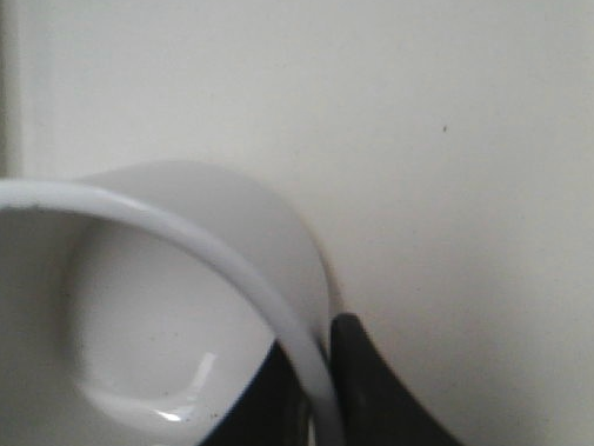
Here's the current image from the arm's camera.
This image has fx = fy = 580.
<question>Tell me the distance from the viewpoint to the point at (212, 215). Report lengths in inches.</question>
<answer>6.3</answer>
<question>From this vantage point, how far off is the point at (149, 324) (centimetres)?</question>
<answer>18.1</answer>
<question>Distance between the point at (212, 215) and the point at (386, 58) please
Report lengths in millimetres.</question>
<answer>86</answer>
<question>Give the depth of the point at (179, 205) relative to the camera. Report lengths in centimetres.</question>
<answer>15.5</answer>
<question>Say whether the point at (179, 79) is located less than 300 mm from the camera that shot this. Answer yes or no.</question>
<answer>Yes</answer>
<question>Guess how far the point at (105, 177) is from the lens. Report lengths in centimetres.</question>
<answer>18.3</answer>
